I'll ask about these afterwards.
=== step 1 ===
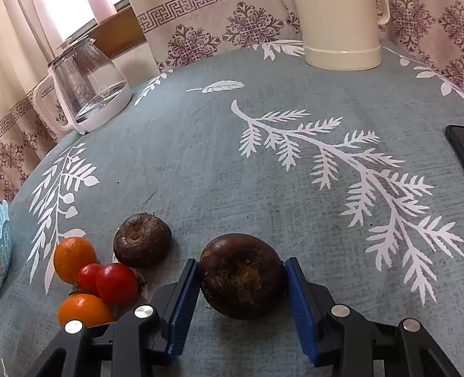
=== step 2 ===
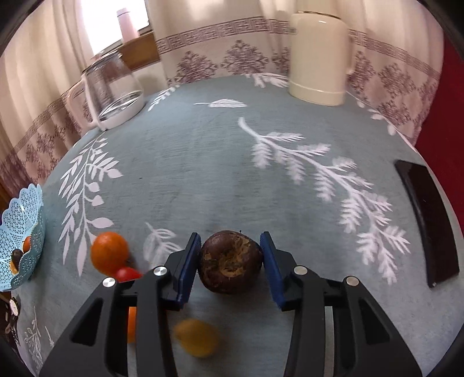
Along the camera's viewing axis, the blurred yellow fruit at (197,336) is 7.9 cm out.
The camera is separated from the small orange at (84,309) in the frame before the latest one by 11.7 cm.
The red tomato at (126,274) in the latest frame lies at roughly 10.8 cm from the camera.
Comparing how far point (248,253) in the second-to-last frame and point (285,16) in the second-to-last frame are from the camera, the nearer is point (248,253) in the second-to-last frame.
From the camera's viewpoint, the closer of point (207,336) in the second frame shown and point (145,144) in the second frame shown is point (207,336) in the second frame shown.
